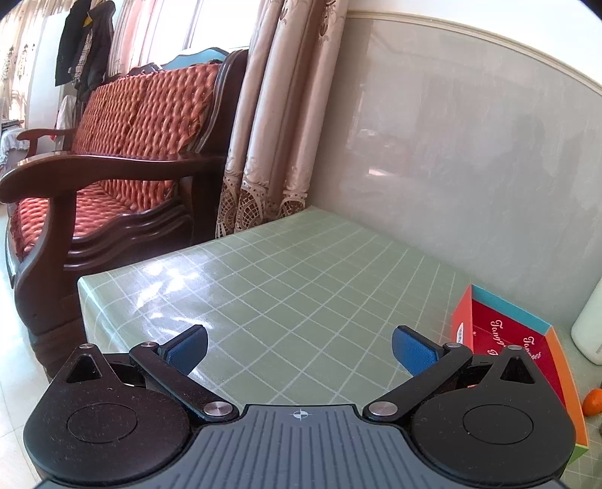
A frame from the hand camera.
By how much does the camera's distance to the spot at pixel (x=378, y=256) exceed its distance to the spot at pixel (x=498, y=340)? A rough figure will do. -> 163 mm.
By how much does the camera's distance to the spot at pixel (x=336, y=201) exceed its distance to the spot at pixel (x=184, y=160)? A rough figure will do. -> 94 mm.
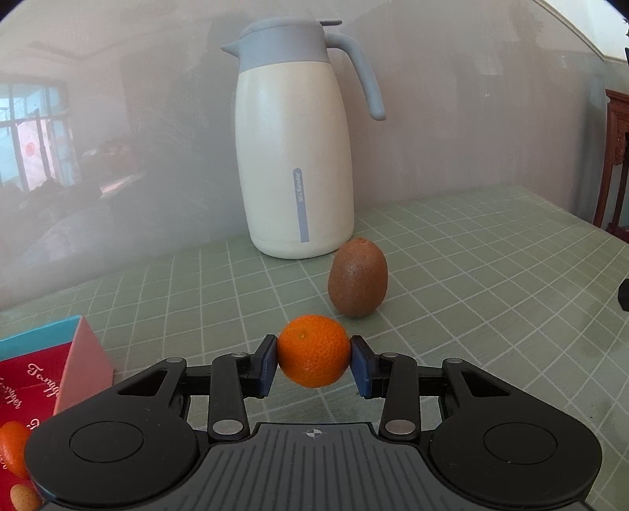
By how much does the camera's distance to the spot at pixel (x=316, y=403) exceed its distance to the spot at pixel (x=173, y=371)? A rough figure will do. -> 85 mm.
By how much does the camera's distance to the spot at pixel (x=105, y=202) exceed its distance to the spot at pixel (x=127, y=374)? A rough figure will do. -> 132 mm.
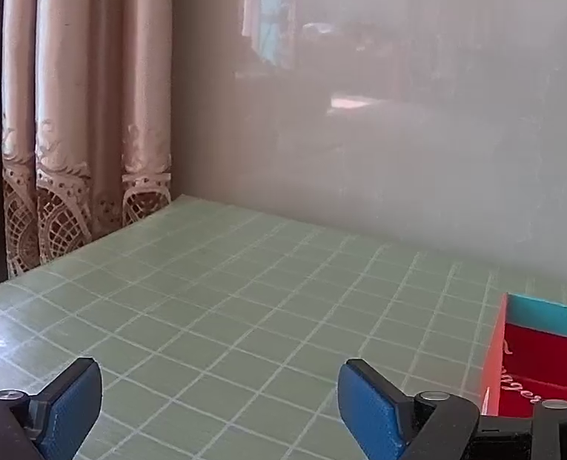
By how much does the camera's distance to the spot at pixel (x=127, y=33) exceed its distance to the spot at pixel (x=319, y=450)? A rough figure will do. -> 331 mm.
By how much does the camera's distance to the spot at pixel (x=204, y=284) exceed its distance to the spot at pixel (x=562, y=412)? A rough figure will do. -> 343 mm.
